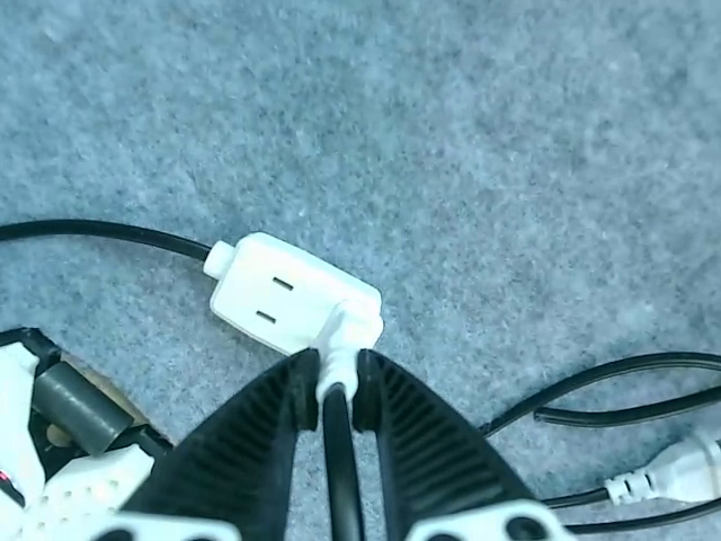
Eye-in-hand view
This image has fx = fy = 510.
Is the point at (518, 504) more remote from the camera than the point at (661, 398)?
Nope
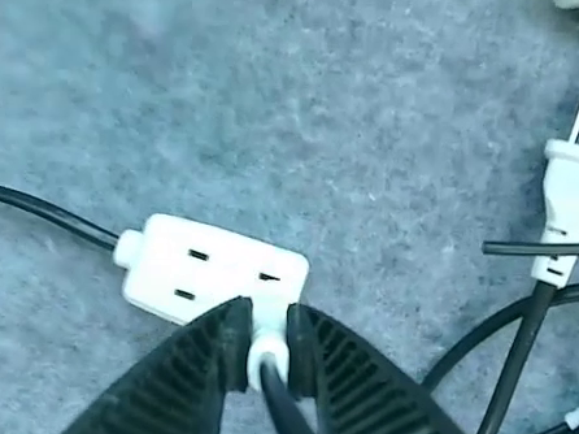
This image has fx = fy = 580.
Is the white outlet block at pixel (214, 276) more remote from the camera than the small white plug at pixel (262, 354)?
Yep
